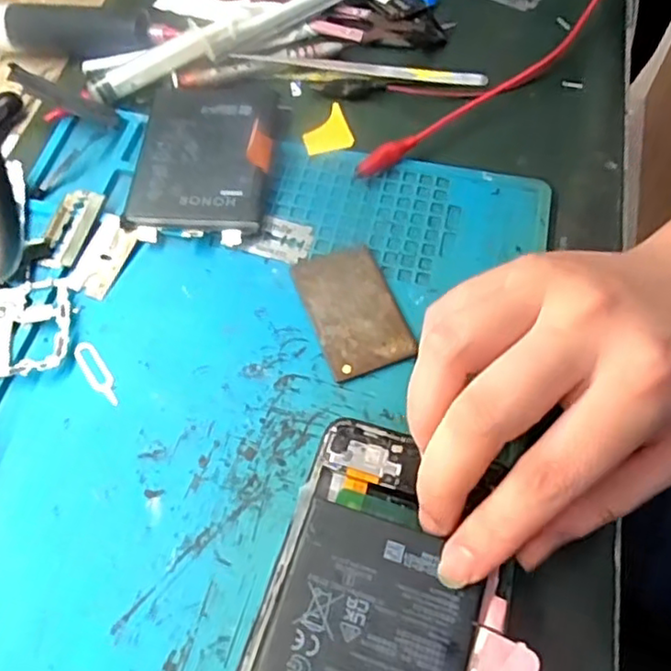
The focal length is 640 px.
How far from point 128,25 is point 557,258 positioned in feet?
0.84

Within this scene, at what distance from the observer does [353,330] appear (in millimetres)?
270

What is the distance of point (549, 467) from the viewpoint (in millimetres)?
192

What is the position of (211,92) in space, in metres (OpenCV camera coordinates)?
(-0.064, -0.126, 0.334)

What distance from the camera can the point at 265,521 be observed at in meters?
0.24

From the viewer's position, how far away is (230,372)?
26.6 centimetres

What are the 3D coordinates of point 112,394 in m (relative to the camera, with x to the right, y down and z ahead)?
(-0.091, 0.024, 0.261)

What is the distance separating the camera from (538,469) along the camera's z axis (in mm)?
193

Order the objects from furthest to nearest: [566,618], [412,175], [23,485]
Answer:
[412,175] → [23,485] → [566,618]

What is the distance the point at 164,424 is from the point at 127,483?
26mm

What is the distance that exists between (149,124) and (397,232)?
13.9 cm

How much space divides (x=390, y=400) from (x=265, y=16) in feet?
0.74

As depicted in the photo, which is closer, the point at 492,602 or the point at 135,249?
the point at 492,602

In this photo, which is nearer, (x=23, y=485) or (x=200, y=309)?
(x=23, y=485)

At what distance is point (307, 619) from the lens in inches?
8.29

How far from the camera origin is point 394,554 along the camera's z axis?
8.57 inches

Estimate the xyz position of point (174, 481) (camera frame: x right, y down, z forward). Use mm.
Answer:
(-61, 55, 244)

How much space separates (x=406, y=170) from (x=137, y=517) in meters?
0.20

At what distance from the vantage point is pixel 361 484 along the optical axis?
0.779 ft

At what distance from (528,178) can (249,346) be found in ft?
0.51

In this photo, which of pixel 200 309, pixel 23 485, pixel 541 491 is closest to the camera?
pixel 541 491

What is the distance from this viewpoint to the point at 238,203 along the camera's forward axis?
0.969 feet

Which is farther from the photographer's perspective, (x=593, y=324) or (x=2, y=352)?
(x=2, y=352)
